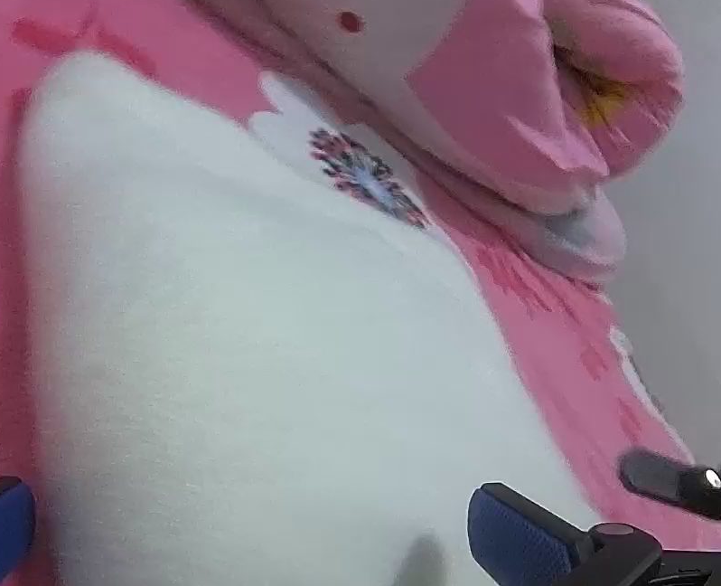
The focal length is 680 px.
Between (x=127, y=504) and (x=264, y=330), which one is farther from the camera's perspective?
(x=264, y=330)

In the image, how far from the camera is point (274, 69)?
56.7 cm

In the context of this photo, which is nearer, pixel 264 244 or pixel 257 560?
pixel 257 560

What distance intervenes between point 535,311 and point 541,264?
193 millimetres

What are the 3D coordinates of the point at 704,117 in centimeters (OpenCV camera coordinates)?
(103.4, -52.0, 178.1)

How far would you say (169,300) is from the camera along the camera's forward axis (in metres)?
0.167

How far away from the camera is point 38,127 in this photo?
0.223 metres

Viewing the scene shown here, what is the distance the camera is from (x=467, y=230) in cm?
68.5

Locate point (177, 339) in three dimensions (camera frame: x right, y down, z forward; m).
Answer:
(-0.044, 0.011, 0.160)

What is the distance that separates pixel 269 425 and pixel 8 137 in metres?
0.175

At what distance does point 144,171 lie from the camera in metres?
0.209

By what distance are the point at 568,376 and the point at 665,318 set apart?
1252 mm

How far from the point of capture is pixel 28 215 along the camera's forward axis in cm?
19.0

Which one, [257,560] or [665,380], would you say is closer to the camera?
[257,560]

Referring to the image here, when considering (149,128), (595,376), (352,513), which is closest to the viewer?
(352,513)

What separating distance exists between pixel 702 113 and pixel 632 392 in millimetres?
1361

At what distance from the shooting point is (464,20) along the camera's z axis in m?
0.528

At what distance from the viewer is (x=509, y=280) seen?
26.66 inches

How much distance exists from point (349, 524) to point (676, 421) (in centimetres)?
167.3

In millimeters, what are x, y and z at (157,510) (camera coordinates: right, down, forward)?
(-40, 44, 126)

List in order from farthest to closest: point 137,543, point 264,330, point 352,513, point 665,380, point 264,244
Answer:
point 665,380 > point 264,244 > point 264,330 > point 352,513 > point 137,543

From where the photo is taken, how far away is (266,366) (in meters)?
0.168
